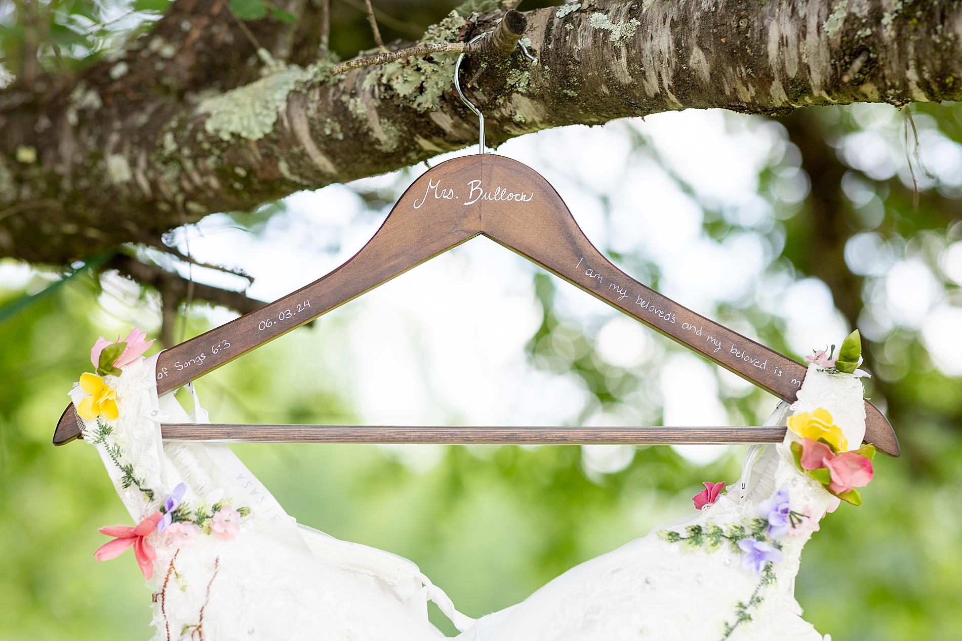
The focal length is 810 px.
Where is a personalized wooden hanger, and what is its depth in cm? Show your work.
Location: (520, 230)
Opposite edges: (70, 410), (890, 427)
Span in the image = sqrt((890 - 70)^2 + (427 - 410)^2) = 820 px
Actual span: about 44.0 cm
Distance from the camera = focal length * actual span / span in the image = 810 * 44.0 / 820 = 43.5 cm
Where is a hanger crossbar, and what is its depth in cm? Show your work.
Location: (473, 432)
Opposite edges: (161, 432), (781, 437)
Span in the image = sqrt((781 - 161)^2 + (437 - 432)^2) = 620 px
Actual span: about 31.4 cm
Distance from the camera = focal length * actual span / span in the image = 810 * 31.4 / 620 = 41.0 cm
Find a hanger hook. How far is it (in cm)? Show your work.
Location: (470, 102)
Opposite edges: (478, 152), (490, 32)
Span in the image = sqrt((490 - 478)^2 + (152 - 32)^2) = 121 px
Actual span: about 6.7 cm
Distance from the camera = focal length * actual span / span in the image = 810 * 6.7 / 121 = 44.9 cm
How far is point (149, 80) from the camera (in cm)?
66.9
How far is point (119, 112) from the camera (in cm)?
66.0
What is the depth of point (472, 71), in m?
0.456
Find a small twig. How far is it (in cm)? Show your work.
Location: (408, 54)
Opposite edges: (335, 67), (479, 42)
Span in the image = sqrt((479 - 335)^2 + (67 - 42)^2) = 146 px
Actual span: about 7.7 cm
Distance from the camera = focal length * actual span / span in the image = 810 * 7.7 / 146 = 42.7 cm
